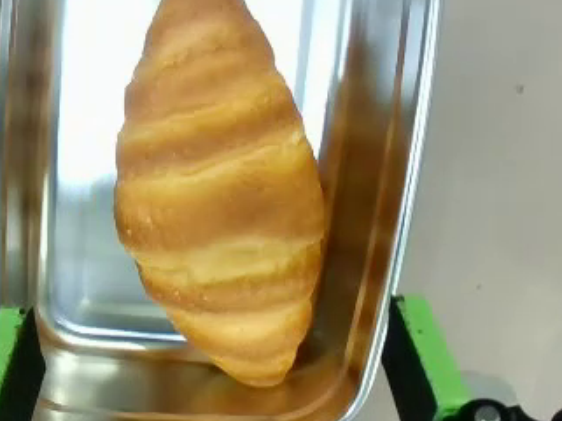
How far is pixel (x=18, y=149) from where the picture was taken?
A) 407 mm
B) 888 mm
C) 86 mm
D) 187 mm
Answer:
D
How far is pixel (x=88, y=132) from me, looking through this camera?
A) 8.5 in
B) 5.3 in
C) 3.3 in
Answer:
A
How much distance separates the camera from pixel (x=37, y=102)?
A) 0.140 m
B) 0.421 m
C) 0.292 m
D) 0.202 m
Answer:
D
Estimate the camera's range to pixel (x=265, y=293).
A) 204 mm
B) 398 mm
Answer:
A
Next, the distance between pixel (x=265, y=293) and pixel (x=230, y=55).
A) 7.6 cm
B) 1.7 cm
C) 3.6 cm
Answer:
A
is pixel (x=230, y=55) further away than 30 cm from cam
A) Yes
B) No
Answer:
B
